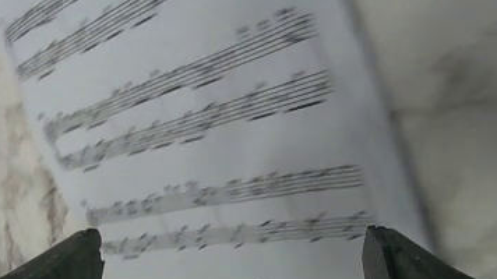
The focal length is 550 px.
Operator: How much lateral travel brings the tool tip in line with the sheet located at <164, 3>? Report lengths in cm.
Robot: Left: 3 cm.
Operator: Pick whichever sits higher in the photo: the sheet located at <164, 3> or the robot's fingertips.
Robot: The sheet located at <164, 3>.
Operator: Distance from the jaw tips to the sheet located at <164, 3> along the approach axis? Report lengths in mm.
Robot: 102 mm.
